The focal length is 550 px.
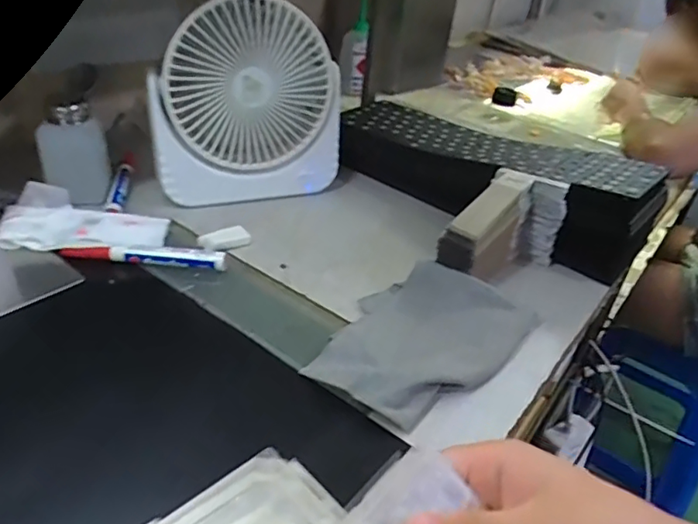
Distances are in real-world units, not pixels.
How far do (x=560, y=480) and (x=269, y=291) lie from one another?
0.290 metres

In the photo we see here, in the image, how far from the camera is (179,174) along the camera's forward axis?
56.3 centimetres

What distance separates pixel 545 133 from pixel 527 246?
21.16 inches

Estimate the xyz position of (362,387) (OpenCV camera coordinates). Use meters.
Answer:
(0.009, 0.085, 0.373)

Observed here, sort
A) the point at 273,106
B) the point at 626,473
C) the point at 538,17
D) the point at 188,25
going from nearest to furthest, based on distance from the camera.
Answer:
the point at 188,25
the point at 273,106
the point at 626,473
the point at 538,17

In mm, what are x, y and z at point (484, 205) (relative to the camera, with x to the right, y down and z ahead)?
(130, -54, 526)

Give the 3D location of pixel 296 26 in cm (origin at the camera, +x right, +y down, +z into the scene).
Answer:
(-5.0, -22.5, 52.8)

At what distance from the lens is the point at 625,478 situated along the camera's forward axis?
1288 mm

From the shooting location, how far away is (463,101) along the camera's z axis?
3.581 ft

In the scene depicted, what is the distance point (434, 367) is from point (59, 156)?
0.419m

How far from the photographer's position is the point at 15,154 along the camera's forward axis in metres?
0.693

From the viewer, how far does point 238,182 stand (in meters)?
0.581

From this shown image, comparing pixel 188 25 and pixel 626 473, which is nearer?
pixel 188 25

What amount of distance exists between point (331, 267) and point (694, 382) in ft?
3.257

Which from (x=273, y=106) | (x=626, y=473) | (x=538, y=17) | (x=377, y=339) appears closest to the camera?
(x=377, y=339)

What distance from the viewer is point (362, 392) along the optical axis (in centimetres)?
36.9

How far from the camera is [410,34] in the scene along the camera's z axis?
43.58 inches

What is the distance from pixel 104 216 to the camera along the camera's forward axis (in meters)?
0.528

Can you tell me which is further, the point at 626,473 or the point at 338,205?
the point at 626,473

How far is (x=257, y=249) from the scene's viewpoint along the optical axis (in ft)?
1.754

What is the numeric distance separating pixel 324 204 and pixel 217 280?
170mm

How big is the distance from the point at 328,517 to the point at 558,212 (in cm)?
35.4

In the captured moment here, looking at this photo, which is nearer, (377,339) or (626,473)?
(377,339)
